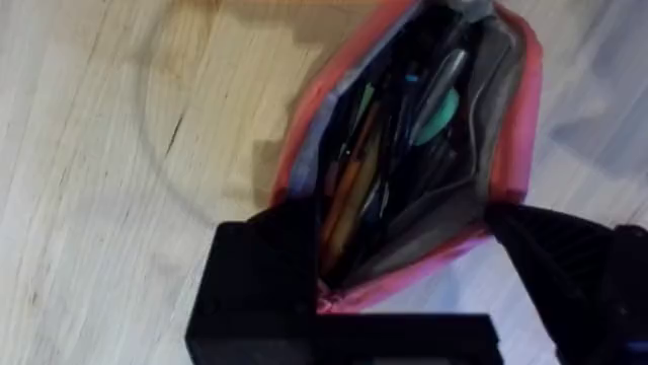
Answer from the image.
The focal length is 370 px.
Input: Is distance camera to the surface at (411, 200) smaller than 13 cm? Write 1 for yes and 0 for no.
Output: 0
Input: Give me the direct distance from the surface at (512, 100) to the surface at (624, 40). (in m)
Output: About 0.131 m.
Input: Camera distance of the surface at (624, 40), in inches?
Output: About 9.6 in.
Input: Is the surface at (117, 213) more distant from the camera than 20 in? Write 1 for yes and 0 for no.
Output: 0
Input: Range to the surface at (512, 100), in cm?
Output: About 18.4 cm.
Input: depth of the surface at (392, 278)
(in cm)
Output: About 19.8 cm.
